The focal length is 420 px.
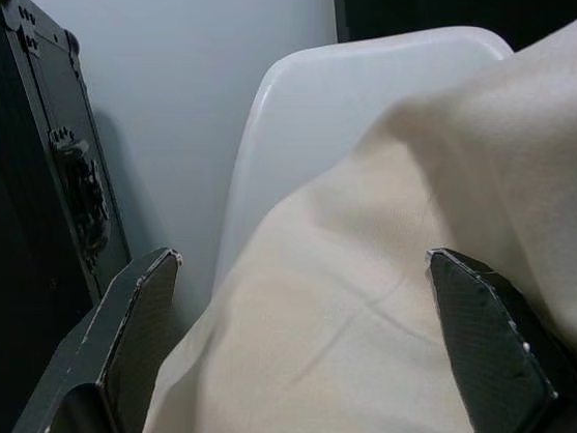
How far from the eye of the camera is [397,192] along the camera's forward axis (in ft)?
0.440

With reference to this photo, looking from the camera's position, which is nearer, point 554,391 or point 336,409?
point 554,391

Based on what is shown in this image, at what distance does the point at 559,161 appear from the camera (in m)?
0.070

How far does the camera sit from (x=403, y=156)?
5.35 inches

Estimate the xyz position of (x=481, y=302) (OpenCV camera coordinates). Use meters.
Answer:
(0.038, 0.017, 0.084)

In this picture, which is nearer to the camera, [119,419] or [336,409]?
[119,419]

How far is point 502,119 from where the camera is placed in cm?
8.1

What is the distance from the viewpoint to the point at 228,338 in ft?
0.379

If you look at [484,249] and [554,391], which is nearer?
[554,391]

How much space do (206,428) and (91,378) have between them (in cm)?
4.8

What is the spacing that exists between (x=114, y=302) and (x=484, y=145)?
0.078 metres

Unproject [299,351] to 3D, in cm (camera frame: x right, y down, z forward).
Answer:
(0.3, 3.5, 11.0)

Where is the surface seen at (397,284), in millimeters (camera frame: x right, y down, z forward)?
(32, 20, 124)

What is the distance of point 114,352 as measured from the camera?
69 mm

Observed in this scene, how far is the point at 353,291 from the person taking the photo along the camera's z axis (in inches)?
4.89

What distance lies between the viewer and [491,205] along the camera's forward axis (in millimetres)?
89

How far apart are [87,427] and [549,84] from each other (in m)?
0.098

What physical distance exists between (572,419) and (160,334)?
0.074 m

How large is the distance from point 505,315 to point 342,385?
0.044 m

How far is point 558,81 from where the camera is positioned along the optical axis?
0.253 ft
